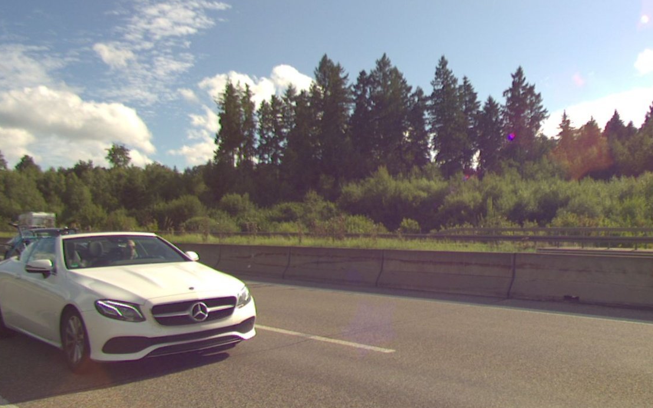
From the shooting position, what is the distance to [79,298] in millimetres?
7181

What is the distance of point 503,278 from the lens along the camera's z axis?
11.0 meters

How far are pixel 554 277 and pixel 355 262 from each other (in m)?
5.18

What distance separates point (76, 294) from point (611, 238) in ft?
99.2

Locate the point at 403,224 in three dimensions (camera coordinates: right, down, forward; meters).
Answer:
(9.96, 2.62, 74.43)

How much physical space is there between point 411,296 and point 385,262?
1.52 meters

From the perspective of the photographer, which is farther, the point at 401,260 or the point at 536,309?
the point at 401,260

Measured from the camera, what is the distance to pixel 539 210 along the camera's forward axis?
64.1m

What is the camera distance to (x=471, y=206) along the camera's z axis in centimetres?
7303

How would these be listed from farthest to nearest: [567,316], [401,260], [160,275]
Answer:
[401,260] > [567,316] > [160,275]

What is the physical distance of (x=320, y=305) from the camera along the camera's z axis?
1126 centimetres

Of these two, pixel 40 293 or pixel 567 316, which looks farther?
pixel 567 316

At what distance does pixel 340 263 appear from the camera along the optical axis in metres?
14.5

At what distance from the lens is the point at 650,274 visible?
889 centimetres

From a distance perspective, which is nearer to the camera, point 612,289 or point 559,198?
point 612,289

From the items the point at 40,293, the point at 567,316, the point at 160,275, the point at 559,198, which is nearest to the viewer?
the point at 40,293

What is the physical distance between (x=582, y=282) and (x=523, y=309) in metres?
1.13

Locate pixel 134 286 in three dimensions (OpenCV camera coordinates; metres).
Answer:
(-2.32, 0.99, 7.61)

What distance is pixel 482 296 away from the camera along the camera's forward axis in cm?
1109

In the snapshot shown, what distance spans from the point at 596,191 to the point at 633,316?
222 ft

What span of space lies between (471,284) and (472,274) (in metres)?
0.21

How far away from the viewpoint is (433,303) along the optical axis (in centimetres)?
1081

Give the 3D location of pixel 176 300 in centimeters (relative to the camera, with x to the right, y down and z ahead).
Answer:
(-191, 123, 796)
